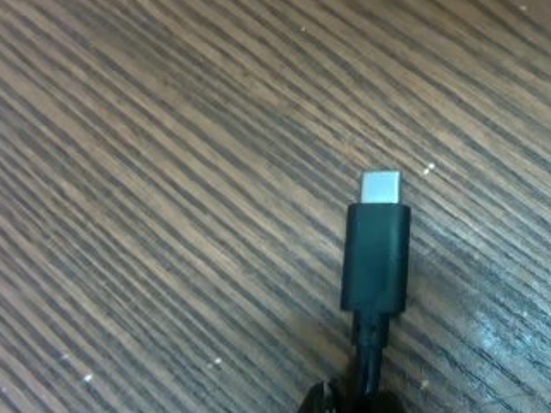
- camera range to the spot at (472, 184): 107 millimetres
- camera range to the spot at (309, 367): 104 millimetres
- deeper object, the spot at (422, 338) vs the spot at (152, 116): The spot at (152, 116)
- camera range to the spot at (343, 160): 115 millimetres
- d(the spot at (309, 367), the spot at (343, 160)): 41 millimetres
